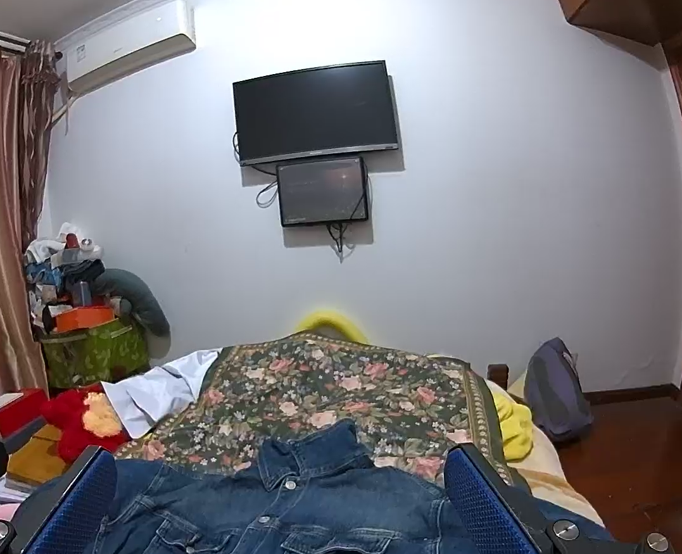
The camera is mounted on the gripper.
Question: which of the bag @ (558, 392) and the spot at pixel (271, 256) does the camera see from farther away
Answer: the spot at pixel (271, 256)

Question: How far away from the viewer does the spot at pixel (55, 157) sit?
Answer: about 1.9 metres

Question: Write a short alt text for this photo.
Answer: A denim garment lies on a bed with a floral cover in a bedroom.

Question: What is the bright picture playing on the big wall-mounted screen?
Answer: None; the screen is dark.

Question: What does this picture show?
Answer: It shows a room with a bed covered by floral fabric and a denim garment, with a screen on the pale wall, an air conditioner in the corner and a pile of belongings by the curtain.

